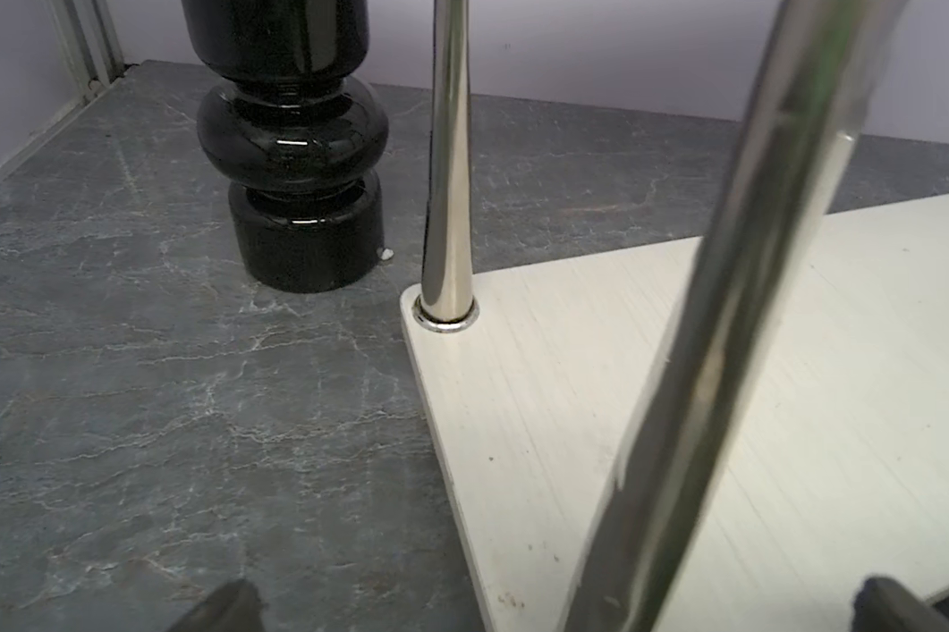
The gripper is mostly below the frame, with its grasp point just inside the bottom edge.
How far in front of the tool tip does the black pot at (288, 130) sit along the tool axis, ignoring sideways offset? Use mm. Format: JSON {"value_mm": 256}
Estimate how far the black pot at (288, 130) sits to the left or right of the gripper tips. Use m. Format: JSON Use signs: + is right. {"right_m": -0.135}
